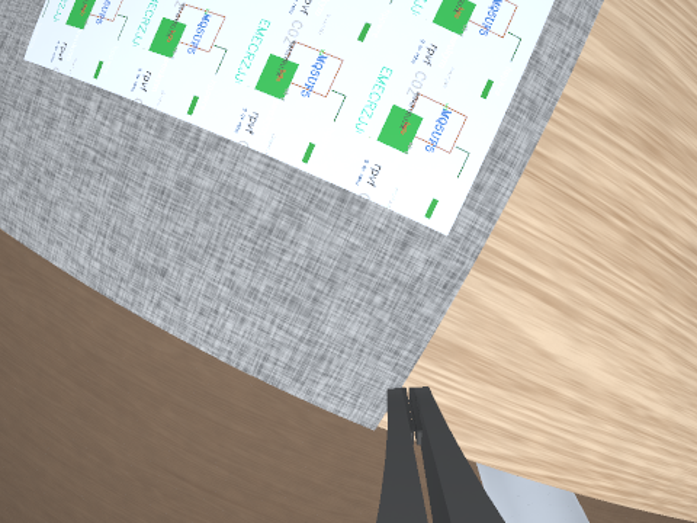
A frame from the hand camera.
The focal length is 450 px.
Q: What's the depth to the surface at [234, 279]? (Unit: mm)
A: Looking through the camera, the surface at [234, 279] is about 250 millimeters away.
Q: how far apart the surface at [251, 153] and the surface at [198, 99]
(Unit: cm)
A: The distance of the surface at [251, 153] from the surface at [198, 99] is about 4.4 centimeters.
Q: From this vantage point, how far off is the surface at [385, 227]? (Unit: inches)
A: The depth of the surface at [385, 227] is 9.4 inches.
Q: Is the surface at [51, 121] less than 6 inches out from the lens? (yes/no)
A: no
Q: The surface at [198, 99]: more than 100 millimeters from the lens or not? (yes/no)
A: yes
